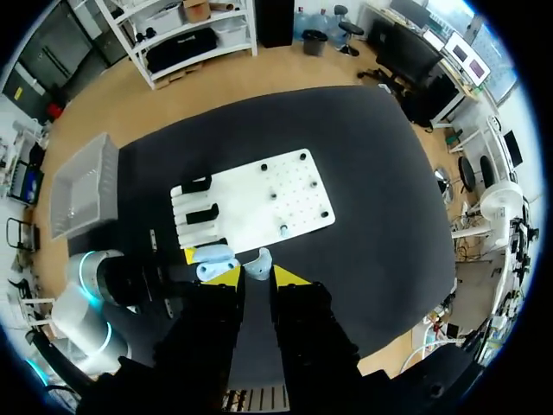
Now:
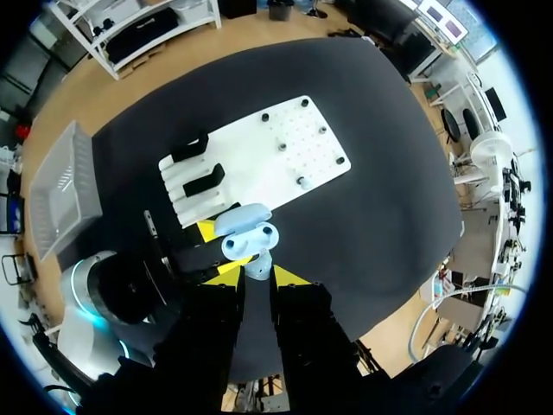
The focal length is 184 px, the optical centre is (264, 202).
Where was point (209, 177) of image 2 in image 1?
[208, 212]
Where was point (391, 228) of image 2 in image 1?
[368, 282]
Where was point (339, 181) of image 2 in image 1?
[321, 233]
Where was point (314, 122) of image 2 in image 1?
[307, 175]
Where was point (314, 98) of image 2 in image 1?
[313, 153]
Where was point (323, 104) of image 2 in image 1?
[320, 159]
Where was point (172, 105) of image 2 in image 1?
[190, 140]
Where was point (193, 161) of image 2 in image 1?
[198, 195]
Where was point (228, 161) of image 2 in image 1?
[226, 201]
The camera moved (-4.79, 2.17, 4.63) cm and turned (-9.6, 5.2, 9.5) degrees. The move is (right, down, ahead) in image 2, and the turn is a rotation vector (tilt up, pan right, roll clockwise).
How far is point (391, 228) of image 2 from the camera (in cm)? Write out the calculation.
Match in image 1: (368, 282)
Lens distortion: too large to triangulate
Depth ≈ 28.7 cm
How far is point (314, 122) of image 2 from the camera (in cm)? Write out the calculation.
Match in image 1: (307, 175)
Lens distortion: too large to triangulate
Depth ≈ 29.1 cm
